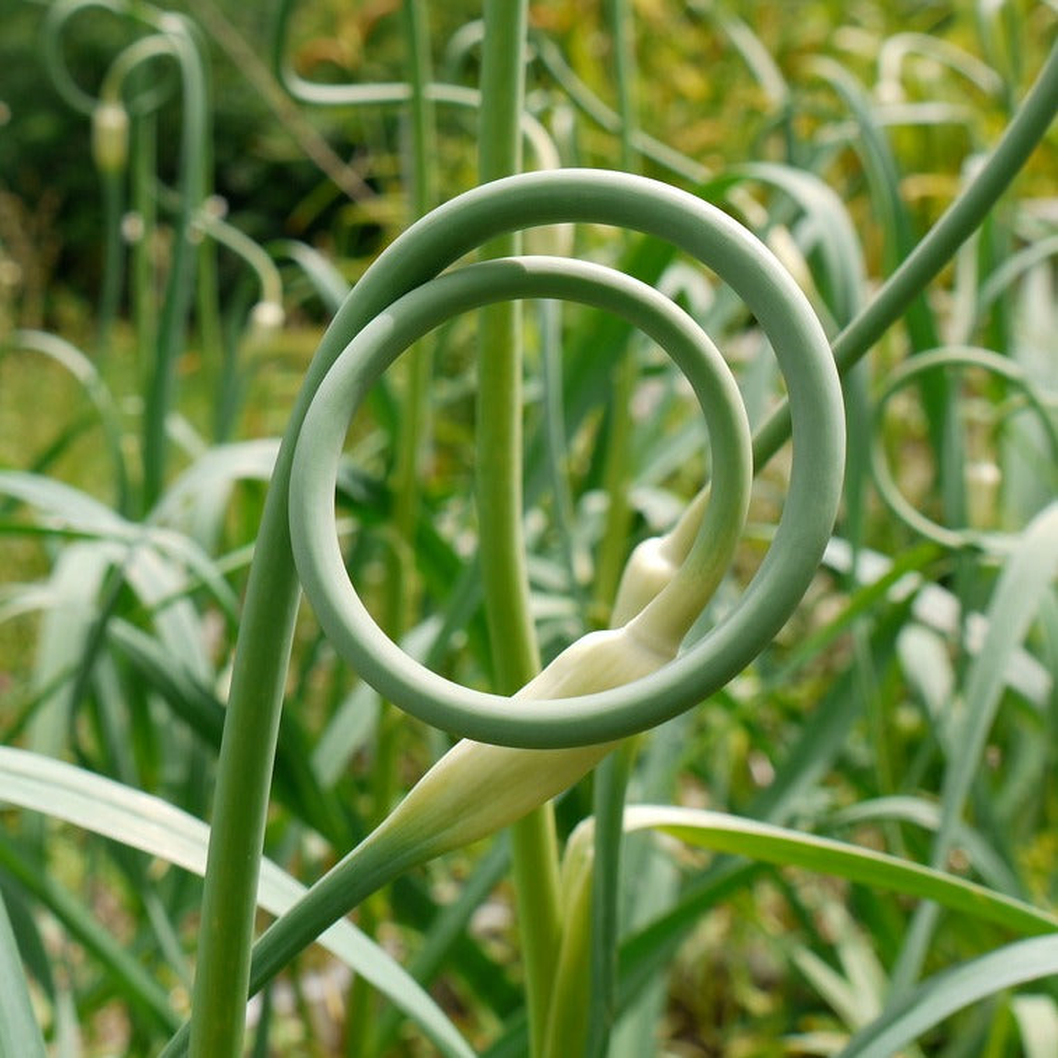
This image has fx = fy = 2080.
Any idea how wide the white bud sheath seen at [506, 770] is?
Measured across, the white bud sheath seen at [506, 770] comes to 1.6 centimetres.
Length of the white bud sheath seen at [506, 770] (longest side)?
The overall length of the white bud sheath seen at [506, 770] works out to 4.9 centimetres.
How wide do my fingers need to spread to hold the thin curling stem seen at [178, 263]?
Edge to edge, the thin curling stem seen at [178, 263] spans 0.7 centimetres.
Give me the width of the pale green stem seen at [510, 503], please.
The span of the pale green stem seen at [510, 503] from edge to edge is 0.8 centimetres.
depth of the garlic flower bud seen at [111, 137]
From where the picture was taken, the garlic flower bud seen at [111, 137] is about 80.5 centimetres away.
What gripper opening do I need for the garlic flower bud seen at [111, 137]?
The garlic flower bud seen at [111, 137] measures 1.4 centimetres across.
